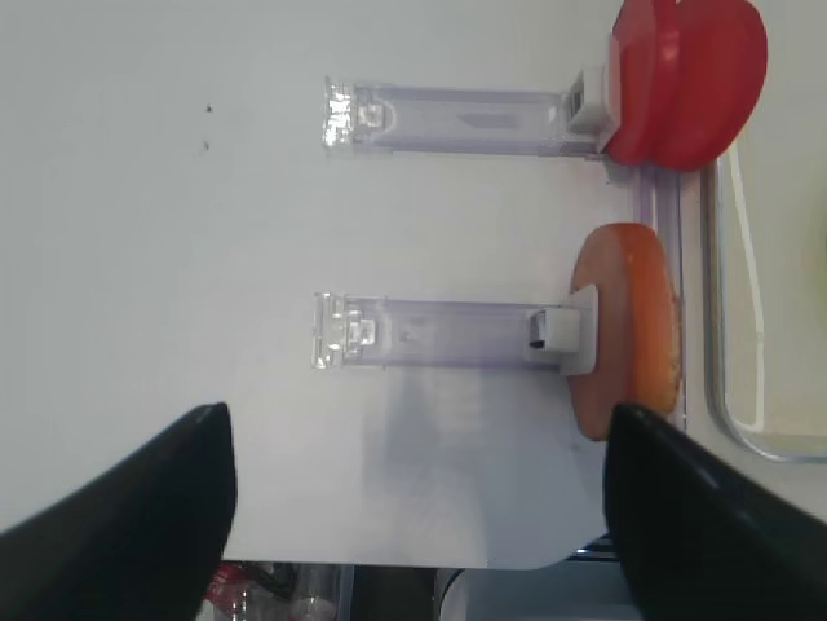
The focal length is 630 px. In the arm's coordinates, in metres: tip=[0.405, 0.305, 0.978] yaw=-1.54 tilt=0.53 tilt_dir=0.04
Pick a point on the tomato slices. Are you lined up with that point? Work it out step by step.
Tomato slices: pixel (685, 78)
Where the gripper would land: (416, 398)
Offset right in the image ≈ 0.115 m
Offset up in the image ≈ 0.135 m
Image right, in the arm's axes = (cos(yaw), sin(yaw)) = (cos(-1.54), sin(-1.54)) = (0.031, -1.000)
Image up, in the arm's axes = (-sin(yaw), cos(yaw)) = (1.000, 0.031)
Move = offset right × image right + offset up × image up = 0.115 × (0.031, -1.000) + 0.135 × (1.000, 0.031) = (0.139, -0.111) m
Target = tip + move = (0.405, 0.305) + (0.139, -0.111) = (0.544, 0.194) m
Distance to move = √(0.139² + (-0.111)²) = 0.178 m
Lined up (within 0.02 m)? 0.178 ≥ 0.02, so no
